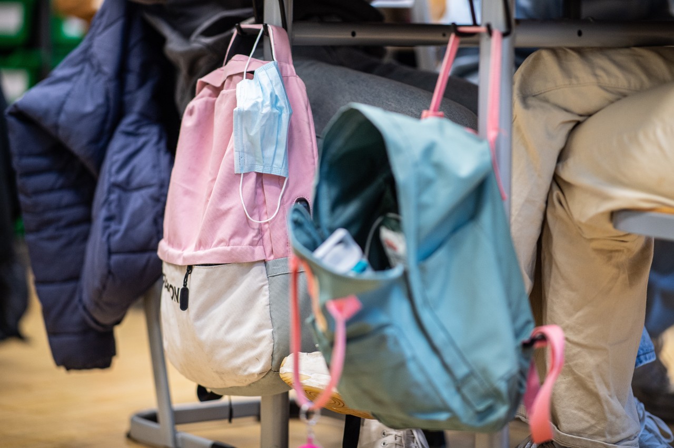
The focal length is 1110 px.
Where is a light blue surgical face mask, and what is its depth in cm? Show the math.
Pixel: (261, 125)
Opposite edges: (260, 221), (261, 29)
Span in the image = √((261 - 260)² + (221 - 29)²) = 192 px
Actual span ≈ 23.8 cm
Depth = focal length × actual span / span in the image = 1110 × 23.8 / 192 = 137.6 cm
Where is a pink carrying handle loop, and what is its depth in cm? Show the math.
Pixel: (491, 89)
Opposite edges: (462, 26), (503, 200)
Span in the image = √((503 - 462)² + (200 - 26)²) = 179 px
Actual span ≈ 19.5 cm
Depth = focal length × actual span / span in the image = 1110 × 19.5 / 179 = 120.9 cm
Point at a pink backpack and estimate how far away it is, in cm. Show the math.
Pixel: (231, 235)
Opposite edges: (220, 391), (250, 25)
Span in the image = √((250 - 220)² + (391 - 25)²) = 367 px
Actual span ≈ 46.7 cm
Depth = focal length × actual span / span in the image = 1110 × 46.7 / 367 = 141.2 cm
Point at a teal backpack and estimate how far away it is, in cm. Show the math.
Pixel: (418, 276)
Opposite edges: (361, 106), (472, 430)
Span in the image = √((472 - 361)² + (430 - 106)²) = 342 px
Actual span ≈ 34.0 cm
Depth = focal length × actual span / span in the image = 1110 × 34.0 / 342 = 110.4 cm
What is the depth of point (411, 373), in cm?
108.7
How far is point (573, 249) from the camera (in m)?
1.338
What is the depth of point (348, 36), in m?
1.542
